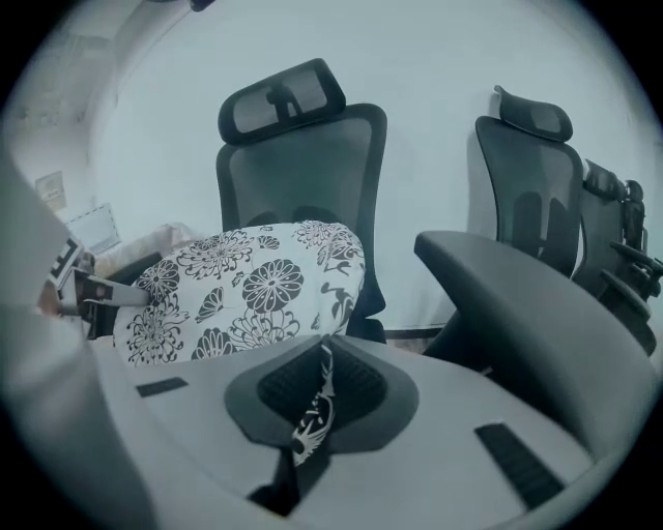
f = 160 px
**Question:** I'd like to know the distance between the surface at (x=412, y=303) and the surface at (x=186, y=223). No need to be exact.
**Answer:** around 127 cm

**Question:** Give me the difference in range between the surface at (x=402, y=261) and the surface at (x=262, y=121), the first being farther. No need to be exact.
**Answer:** around 45 cm

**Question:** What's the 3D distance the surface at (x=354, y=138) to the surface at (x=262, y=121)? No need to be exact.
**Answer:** around 17 cm

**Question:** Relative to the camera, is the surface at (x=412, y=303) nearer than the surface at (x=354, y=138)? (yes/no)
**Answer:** no

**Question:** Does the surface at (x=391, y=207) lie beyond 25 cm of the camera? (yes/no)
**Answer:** yes

